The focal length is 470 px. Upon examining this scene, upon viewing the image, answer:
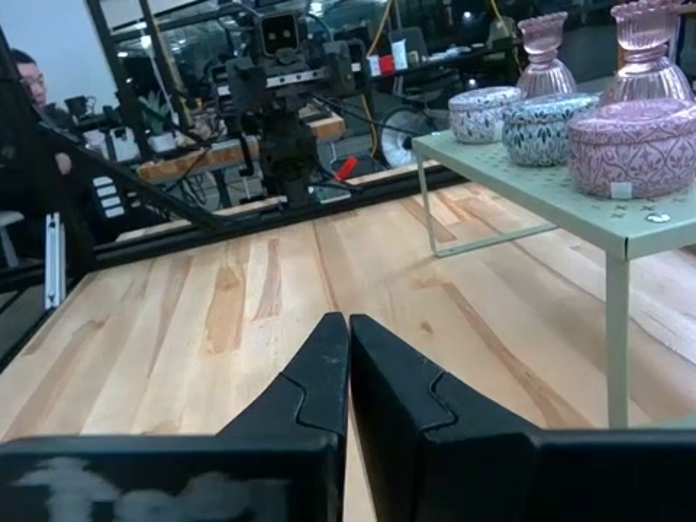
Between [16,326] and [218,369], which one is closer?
[218,369]

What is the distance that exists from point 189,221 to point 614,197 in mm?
643

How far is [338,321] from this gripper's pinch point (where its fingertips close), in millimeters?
11

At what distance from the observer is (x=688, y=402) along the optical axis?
0.299 m

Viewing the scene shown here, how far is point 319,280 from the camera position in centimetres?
55.2

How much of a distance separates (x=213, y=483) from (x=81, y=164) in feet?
2.549

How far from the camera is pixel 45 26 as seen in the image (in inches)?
107.97

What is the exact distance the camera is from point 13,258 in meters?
0.792

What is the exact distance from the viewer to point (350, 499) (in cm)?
27.7

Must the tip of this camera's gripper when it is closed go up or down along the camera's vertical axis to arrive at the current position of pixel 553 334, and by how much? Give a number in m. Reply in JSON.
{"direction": "down", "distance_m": 0.039}

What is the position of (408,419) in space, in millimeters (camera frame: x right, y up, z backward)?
(8, -21, -64)

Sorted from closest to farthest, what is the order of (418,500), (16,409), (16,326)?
1. (418,500)
2. (16,409)
3. (16,326)

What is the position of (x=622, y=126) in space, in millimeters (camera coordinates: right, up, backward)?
(133, 65, -238)

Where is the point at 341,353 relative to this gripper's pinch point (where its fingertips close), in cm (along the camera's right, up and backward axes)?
(-0.3, 0.2, 2.6)

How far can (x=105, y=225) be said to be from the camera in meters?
0.814

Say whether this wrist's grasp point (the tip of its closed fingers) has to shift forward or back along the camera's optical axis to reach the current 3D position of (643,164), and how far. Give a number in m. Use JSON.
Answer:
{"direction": "forward", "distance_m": 0.131}

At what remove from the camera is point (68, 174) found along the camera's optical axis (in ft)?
2.262

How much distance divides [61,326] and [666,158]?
0.625m

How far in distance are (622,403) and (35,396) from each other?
484mm

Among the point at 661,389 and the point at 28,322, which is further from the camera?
the point at 28,322

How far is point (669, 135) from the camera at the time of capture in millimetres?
234

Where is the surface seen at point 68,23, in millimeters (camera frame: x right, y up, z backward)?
(-1720, 1464, -2758)

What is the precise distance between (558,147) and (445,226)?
0.309 meters

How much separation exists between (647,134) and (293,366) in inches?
9.09

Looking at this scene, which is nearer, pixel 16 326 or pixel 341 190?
pixel 16 326

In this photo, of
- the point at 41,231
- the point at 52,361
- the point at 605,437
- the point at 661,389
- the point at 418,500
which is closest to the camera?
the point at 605,437

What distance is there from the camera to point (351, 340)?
0.298 ft
